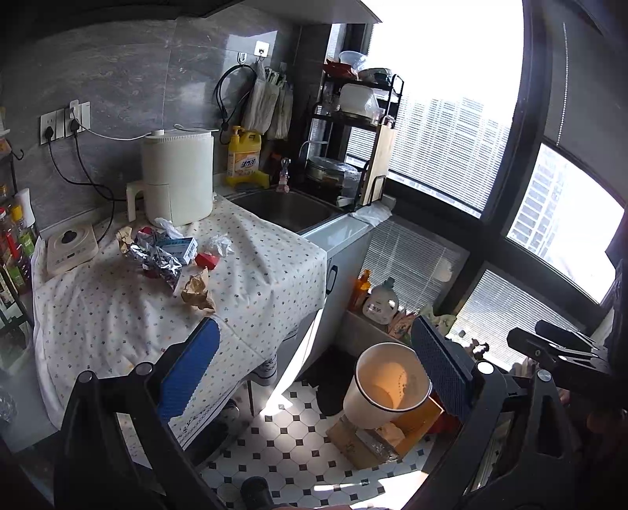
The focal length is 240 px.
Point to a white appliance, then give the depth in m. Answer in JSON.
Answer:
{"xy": [176, 179], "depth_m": 0.520}

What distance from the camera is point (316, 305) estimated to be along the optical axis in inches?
26.27

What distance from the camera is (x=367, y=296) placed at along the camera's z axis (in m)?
1.191

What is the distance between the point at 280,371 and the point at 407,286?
70.3 cm

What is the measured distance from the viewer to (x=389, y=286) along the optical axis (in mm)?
1080

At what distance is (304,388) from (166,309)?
3.417ft

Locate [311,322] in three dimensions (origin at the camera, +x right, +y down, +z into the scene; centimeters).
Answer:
(-0.8, 25.7, 84.5)

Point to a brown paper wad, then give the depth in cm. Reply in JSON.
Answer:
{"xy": [197, 292], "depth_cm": 38.9}

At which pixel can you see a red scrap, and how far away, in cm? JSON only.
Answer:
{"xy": [206, 259], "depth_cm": 47.1}

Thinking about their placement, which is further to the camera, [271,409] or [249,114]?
[271,409]

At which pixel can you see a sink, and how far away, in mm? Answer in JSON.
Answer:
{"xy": [286, 209], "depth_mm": 975}

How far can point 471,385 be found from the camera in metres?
0.061

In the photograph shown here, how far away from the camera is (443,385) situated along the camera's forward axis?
0.074m

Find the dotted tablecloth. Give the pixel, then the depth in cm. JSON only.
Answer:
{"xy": [117, 314], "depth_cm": 32.5}

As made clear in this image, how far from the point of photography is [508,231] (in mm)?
717

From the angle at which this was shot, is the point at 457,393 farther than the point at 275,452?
No

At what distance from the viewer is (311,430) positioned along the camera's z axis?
0.961 meters

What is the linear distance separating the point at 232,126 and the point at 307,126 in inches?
12.76

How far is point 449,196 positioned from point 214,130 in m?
0.968

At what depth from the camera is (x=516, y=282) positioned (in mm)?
751

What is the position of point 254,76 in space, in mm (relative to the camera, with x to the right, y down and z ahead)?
(-236, -699, 758)

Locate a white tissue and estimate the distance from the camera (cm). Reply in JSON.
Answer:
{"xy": [220, 244], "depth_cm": 53.4}

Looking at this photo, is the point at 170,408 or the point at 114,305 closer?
the point at 170,408
